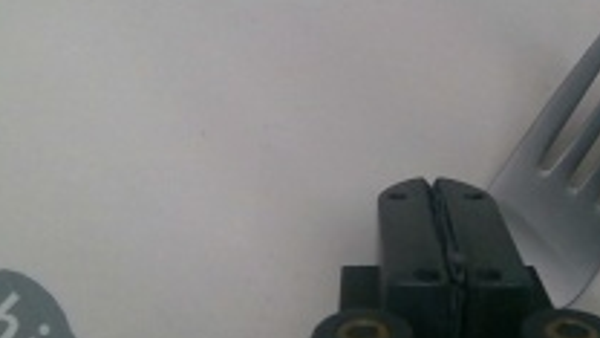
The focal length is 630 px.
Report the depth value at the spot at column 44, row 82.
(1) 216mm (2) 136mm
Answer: (2)
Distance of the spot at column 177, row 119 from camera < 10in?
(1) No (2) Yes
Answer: (2)
